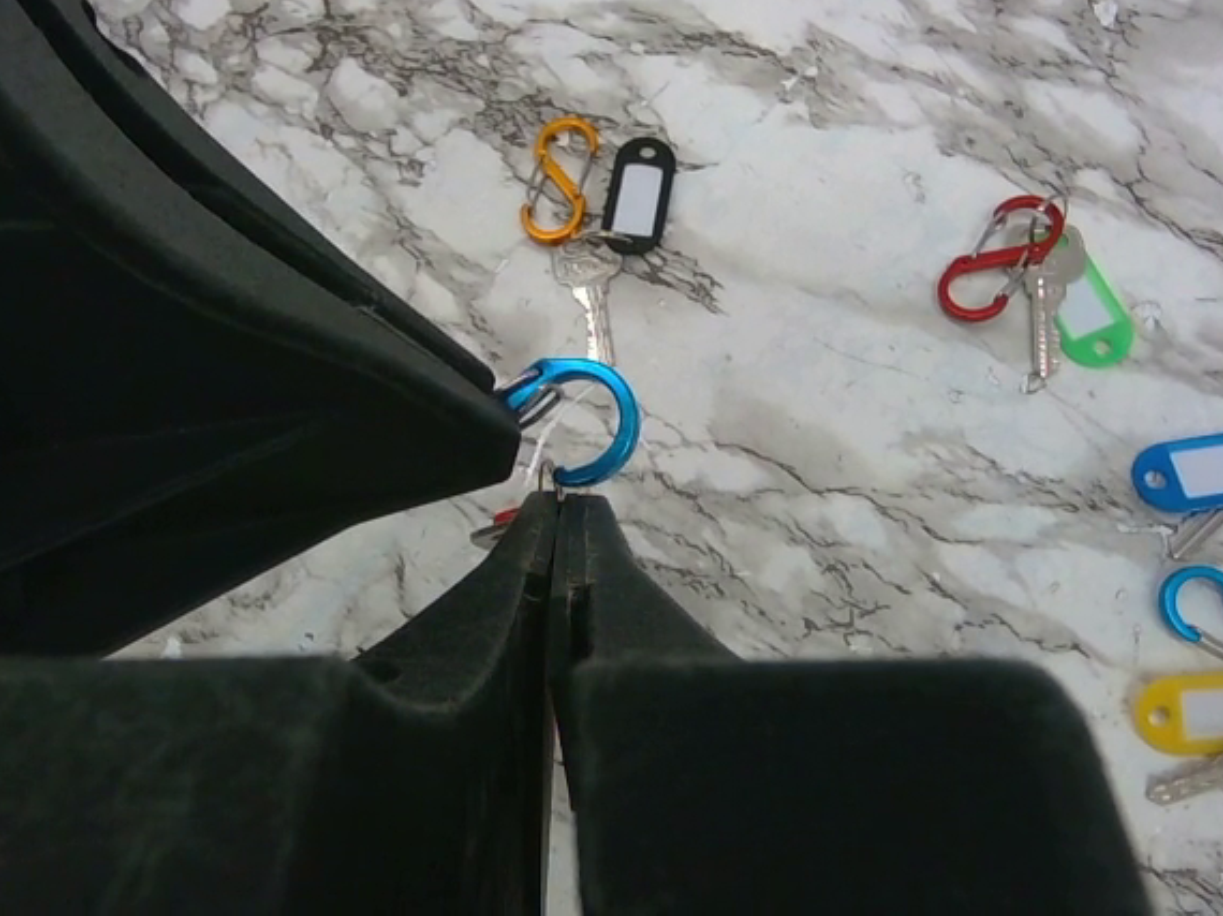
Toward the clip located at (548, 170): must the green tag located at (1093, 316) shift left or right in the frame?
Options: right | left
left
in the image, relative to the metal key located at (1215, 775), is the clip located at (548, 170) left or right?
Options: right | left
left
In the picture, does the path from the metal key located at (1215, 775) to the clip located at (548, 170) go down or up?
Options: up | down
up
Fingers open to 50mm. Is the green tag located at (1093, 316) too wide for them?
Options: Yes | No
No
